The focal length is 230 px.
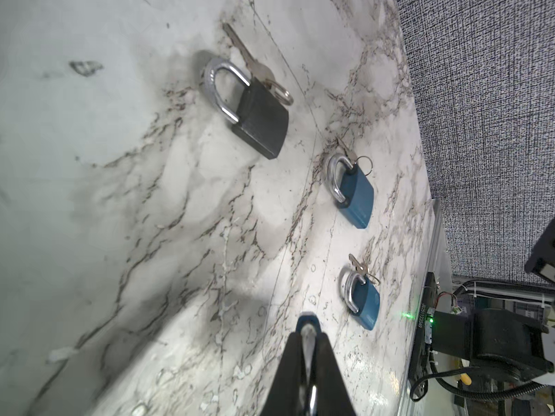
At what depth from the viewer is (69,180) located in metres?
0.086

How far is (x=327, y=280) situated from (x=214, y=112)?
0.140 m

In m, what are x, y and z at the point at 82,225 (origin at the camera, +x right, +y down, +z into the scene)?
(-0.065, 0.006, 0.088)

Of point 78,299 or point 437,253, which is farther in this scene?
point 437,253

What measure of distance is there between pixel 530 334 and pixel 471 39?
1.458 ft

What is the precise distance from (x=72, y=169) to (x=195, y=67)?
66mm

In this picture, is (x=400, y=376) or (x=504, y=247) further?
(x=504, y=247)

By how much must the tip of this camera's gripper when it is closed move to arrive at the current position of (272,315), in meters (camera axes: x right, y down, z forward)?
(-0.013, 0.010, 0.052)

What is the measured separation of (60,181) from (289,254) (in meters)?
0.113

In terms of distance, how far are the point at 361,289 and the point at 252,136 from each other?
0.168m

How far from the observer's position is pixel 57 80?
0.086 m

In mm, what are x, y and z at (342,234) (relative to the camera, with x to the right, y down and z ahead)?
(62, 23, 209)

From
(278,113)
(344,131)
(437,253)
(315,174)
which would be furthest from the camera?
(437,253)

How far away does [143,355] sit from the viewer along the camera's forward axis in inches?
3.84

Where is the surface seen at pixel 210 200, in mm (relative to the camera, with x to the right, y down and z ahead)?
(-32, -3, 120)

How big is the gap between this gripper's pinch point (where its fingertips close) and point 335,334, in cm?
11.9

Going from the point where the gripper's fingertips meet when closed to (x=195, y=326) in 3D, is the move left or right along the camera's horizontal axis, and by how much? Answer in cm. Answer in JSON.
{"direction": "left", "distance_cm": 4.8}

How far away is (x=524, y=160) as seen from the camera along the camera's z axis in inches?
15.93

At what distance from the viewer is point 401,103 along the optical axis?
350 millimetres

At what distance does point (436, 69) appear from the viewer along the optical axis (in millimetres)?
414

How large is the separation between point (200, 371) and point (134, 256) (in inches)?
2.34

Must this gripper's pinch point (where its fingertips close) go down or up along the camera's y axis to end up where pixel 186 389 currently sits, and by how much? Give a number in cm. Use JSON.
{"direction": "down", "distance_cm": 2.3}

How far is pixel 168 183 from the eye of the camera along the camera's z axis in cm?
10.7

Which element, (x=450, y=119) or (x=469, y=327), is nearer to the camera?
(x=469, y=327)

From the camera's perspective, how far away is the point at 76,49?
0.294 ft

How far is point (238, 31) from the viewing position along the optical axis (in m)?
0.137

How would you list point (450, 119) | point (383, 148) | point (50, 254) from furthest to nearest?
point (450, 119) > point (383, 148) > point (50, 254)
